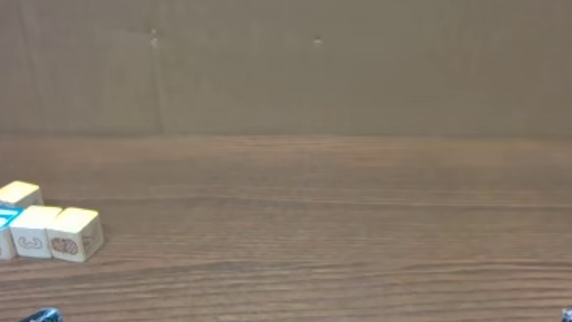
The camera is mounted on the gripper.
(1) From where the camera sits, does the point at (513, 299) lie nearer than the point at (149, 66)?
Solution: Yes.
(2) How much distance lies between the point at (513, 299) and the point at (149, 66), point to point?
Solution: About 18.3 inches.
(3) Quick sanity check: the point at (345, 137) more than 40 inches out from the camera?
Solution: No.
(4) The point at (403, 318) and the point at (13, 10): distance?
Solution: About 21.2 inches.
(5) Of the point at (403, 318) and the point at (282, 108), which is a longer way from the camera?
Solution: The point at (282, 108).
